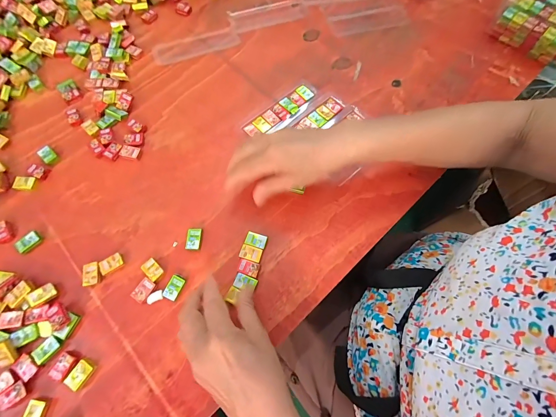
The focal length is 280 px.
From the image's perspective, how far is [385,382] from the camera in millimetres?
306

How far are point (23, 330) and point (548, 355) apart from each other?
0.464 m

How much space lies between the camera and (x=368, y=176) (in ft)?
1.216

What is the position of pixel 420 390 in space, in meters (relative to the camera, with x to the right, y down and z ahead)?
(0.121, 0.155, 0.234)

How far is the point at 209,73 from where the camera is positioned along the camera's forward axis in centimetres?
43.2

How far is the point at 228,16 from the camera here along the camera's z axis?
475 millimetres

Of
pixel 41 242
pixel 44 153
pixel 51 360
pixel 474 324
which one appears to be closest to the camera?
pixel 474 324

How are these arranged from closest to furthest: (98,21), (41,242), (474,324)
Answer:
(474,324)
(41,242)
(98,21)

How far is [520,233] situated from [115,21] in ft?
2.045

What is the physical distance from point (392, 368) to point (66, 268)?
39.4 centimetres

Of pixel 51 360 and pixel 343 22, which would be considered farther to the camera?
pixel 343 22

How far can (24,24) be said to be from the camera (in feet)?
1.421

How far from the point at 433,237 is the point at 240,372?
1.117ft

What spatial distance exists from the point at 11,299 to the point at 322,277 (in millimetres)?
346

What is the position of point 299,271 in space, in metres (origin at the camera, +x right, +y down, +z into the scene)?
(0.026, 0.075, 0.330)

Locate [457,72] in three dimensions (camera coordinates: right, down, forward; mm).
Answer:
(287, -217, 440)

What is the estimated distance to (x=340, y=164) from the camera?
28.7 centimetres

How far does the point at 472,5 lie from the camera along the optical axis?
489 millimetres

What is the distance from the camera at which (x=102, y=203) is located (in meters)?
0.357

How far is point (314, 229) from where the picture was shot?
347mm

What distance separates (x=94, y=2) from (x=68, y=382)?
583mm

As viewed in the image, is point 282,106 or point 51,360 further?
point 282,106

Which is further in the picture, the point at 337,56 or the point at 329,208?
the point at 337,56
